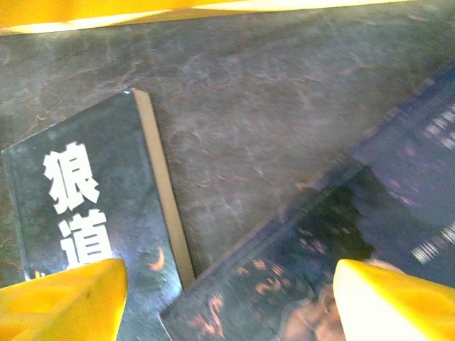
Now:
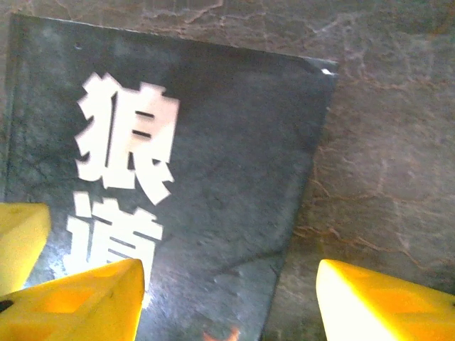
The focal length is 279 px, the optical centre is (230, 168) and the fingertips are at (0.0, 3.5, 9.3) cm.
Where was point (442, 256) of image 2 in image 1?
[280, 171]
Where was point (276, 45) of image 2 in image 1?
[165, 82]
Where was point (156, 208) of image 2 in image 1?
[97, 204]
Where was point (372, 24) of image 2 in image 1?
[207, 57]
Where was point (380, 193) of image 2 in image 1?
[237, 145]
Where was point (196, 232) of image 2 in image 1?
[118, 203]
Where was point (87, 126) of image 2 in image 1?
[51, 183]
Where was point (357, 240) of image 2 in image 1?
[235, 178]
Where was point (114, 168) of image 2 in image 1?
[71, 196]
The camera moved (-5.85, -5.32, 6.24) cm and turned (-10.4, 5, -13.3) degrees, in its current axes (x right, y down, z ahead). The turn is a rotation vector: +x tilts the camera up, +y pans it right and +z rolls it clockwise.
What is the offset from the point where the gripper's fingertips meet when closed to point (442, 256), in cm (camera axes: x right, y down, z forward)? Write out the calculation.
Match in image 1: (280, 171)
Lens distortion: small
Corrected for the turn = (280, 171) rotated by (10.4, -5, 13.3) degrees = (260, 129)
Disparity in x = 260 − 442 = -182 px
Pixels from centre = 260 − 230 = 30 px
Depth = (focal length × move right − pixels from centre × move ahead) ÷ disparity = (279 × (-5.85) − 30 × 6.24) ÷ (-182) = (-1632.15 − 187.2) ÷ (-182) = -1819.35 ÷ (-182) = 10.0 cm
Right of the camera = (x − centre x) × depth ÷ focal length = (442 − 230) × 10.0 ÷ 279 = 7.6 cm
Down from the camera = (y − centre y) × depth ÷ focal length = (256 − 168) × 10.0 ÷ 279 = 3.2 cm
From the fingertips = (right, down, depth) − fingertips = (7.6, 3.2, 10.0) − (0.0, 3.5, 9.3) = (7.6, -0.3, 0.7) cm
Between the fingers? no
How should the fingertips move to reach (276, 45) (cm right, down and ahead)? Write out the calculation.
Match in image 1: (165, 82)
Lens distortion: small
Corrected for the turn = (165, 82) rotated by (10.4, -5, 13.3) degrees = (163, 3)
Disparity in x = 163 − 276 = -113 px
Pixels from centre = 163 − 230 = -67 px
Depth = (focal length × move right − pixels from centre × move ahead) ÷ disparity = (279 × (-5.85) − (-67) × 6.24) ÷ (-113) = (-1632.15 − (-418.08)) ÷ (-113) = -1214.07 ÷ (-113) = 10.7 cm
Right of the camera = (x − centre x) × depth ÷ focal length = (276 − 230) × 10.7 ÷ 279 = 1.8 cm
Down from the camera = (y − centre y) × depth ÷ focal length = (45 − 168) × 10.7 ÷ 279 = -4.7 cm
From the fingertips = (right, down, depth) − fingertips = (1.8, -4.7, 10.7) − (0.0, 3.5, 9.3) = (1.8, -8.2, 1.4) cm
Between the fingers? no
